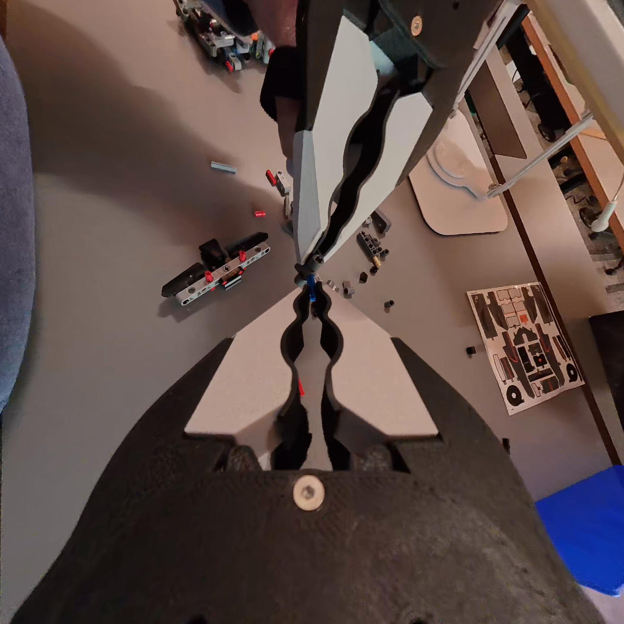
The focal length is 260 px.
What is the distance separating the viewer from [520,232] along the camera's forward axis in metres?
0.407

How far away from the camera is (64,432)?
0.546 feet

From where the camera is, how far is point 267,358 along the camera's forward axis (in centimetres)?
8.5

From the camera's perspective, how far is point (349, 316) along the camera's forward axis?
0.106m

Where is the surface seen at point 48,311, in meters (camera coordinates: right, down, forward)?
(-0.181, 0.000, 0.179)

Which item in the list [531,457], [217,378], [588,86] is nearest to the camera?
[217,378]

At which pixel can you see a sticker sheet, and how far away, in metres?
(523,347), 0.339 metres

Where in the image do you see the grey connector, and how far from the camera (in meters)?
[312, 265], 0.150 meters

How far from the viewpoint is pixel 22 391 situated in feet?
0.540

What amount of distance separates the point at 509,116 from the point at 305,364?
61.7 centimetres

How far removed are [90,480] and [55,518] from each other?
0.023 metres

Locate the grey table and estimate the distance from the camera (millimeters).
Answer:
(101,337), 186 millimeters

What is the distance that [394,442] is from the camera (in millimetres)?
63

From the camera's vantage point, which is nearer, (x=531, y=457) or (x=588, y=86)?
(x=588, y=86)

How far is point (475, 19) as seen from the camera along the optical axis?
0.122m

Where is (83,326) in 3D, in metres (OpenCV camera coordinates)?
(-0.161, 0.010, 0.184)

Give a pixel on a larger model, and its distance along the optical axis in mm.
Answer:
(223, 37), 272 mm

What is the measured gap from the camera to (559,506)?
0.857 feet

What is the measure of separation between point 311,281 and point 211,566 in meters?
0.123

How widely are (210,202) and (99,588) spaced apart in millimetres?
255

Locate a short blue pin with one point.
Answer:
(311, 287)

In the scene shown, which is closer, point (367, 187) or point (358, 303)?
point (367, 187)
